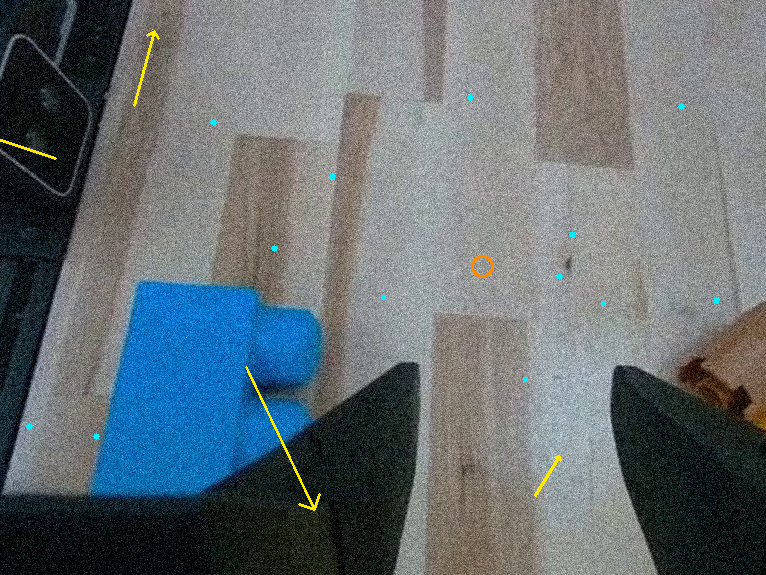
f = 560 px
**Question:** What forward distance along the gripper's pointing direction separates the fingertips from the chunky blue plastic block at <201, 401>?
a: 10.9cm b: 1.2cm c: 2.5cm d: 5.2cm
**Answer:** d

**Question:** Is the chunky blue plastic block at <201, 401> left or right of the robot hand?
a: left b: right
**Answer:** a

